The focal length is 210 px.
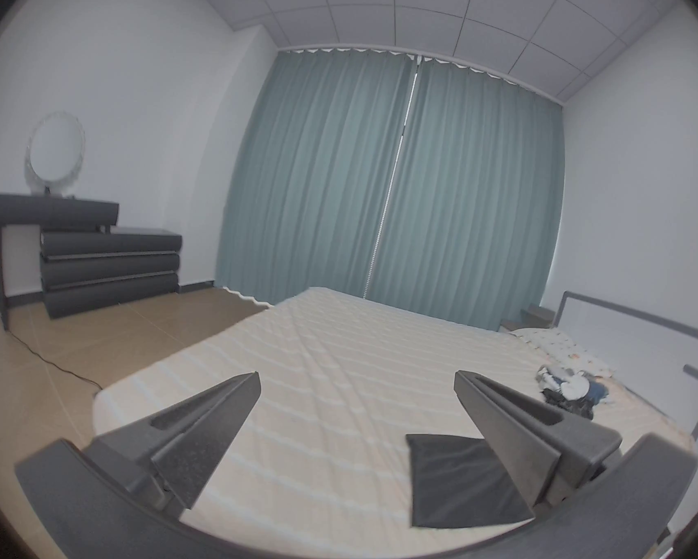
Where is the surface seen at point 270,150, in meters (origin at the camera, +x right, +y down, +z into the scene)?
(-0.782, -1.258, 1.819)

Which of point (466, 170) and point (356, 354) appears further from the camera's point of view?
point (466, 170)

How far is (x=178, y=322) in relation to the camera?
1.254 meters

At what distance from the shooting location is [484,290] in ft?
5.512

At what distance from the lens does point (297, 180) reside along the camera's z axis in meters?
1.818

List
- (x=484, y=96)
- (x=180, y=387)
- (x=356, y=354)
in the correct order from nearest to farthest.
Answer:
(x=180, y=387), (x=356, y=354), (x=484, y=96)

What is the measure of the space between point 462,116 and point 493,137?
0.349 m

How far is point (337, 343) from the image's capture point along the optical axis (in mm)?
783

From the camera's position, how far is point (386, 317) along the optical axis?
1237mm

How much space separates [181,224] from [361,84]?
214.1 centimetres

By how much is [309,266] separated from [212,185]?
4.056 ft

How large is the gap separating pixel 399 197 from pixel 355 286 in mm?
855

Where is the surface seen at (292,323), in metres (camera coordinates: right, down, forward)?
(-0.230, 0.178, 0.839)

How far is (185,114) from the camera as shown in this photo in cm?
136.5

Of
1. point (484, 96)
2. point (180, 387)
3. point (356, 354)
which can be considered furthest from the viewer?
point (484, 96)

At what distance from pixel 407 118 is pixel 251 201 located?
5.470ft

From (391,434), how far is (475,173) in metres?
1.976

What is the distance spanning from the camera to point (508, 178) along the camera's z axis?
1490mm

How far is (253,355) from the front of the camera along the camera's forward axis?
1.844ft

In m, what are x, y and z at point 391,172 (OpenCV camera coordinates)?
(0.361, -0.920, 1.677)

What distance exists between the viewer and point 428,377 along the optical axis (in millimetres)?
663

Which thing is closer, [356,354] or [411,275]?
[356,354]

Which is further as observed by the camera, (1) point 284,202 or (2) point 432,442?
(1) point 284,202
